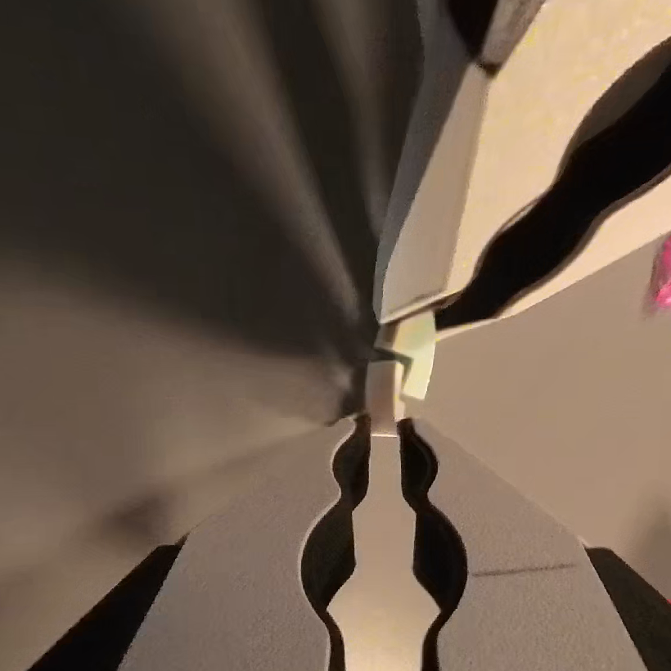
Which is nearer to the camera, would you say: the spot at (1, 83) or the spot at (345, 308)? The spot at (1, 83).
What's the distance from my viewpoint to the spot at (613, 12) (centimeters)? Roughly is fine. 9 cm.
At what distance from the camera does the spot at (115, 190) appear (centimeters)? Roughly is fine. 13 cm.
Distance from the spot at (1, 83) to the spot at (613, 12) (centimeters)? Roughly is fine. 9 cm.
